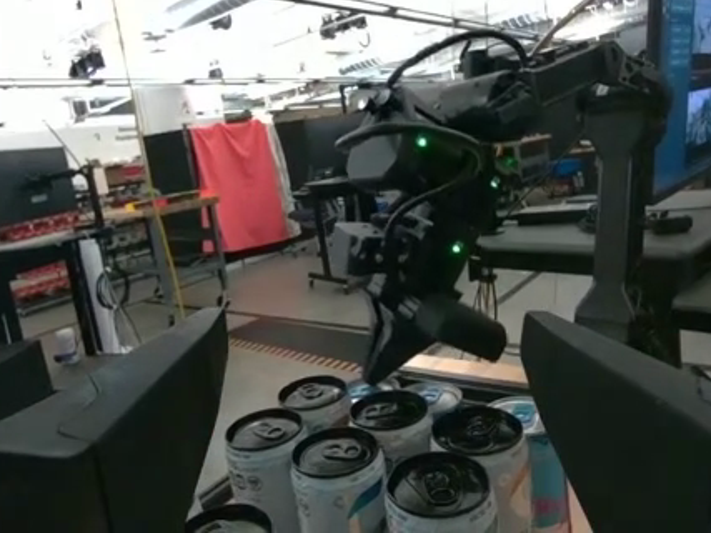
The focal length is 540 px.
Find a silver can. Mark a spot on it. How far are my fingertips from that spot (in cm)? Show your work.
Where the fingertips would meet: at (376, 332), depth ≈ 11.0 cm
Silver can: at (438, 490), depth ≈ 27.4 cm
Ahead = object depth − fingertip depth = 27.4 − 11.0 = 16.4 cm
Right of the fingertips ≈ 4.7 cm
Down from the fingertips ≈ 11.0 cm
Total distance = √(ahead² + right² + down²) = √(16.4² + 4.7² + 11.0²) = 20.3 cm
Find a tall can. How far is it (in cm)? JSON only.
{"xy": [478, 432], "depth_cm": 32.6}
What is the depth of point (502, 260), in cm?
113.9
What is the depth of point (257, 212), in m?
5.541
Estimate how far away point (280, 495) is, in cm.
34.2
